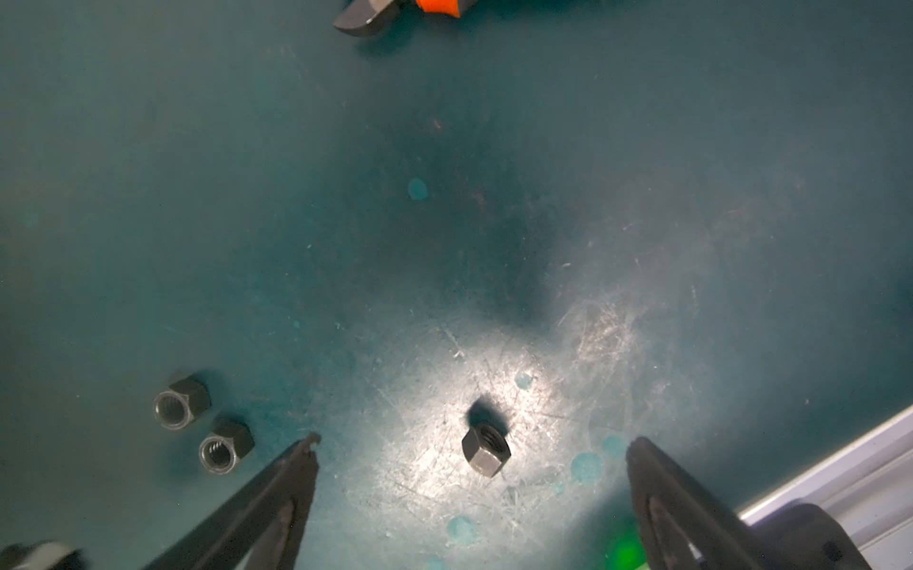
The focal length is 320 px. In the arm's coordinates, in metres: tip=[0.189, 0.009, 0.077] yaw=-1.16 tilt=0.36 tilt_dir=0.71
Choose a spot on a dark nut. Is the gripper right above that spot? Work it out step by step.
Dark nut: at (486, 450)
Spot straight below the gripper: (482, 364)
Offset right in the picture ≈ 0.003 m
Offset up in the picture ≈ -0.031 m
Picture right, in the arm's axes = (cos(yaw), sin(yaw)) = (cos(-1.16), sin(-1.16)) = (0.399, -0.917)
Picture up, in the arm's axes = (-sin(yaw), cos(yaw)) = (0.917, 0.399)
Move = offset right × picture right + offset up × picture up = 0.003 × (0.399, -0.917) + (-0.031) × (0.917, 0.399) = (-0.027, -0.015) m
Target = tip + move = (0.189, 0.009) + (-0.027, -0.015) = (0.162, -0.006) m
Length of the move = √((-0.027)² + (-0.015)²) = 0.031 m
Lined up (within 0.02 m)? 0.031 ≥ 0.02, so no
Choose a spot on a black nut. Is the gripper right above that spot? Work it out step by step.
Black nut: at (226, 446)
Spot straight below the gripper: (482, 364)
Offset right in the picture ≈ -0.140 m
Offset up in the picture ≈ -0.046 m
Picture right, in the arm's axes = (cos(yaw), sin(yaw)) = (cos(-1.16), sin(-1.16)) = (0.399, -0.917)
Picture up, in the arm's axes = (-sin(yaw), cos(yaw)) = (0.917, 0.399)
Move = offset right × picture right + offset up × picture up = -0.140 × (0.399, -0.917) + (-0.046) × (0.917, 0.399) = (-0.098, 0.110) m
Target = tip + move = (0.189, 0.009) + (-0.098, 0.110) = (0.091, 0.119) m
Length of the move = √((-0.098)² + 0.110²) = 0.147 m
Lined up (within 0.02 m)? 0.147 ≥ 0.02, so no
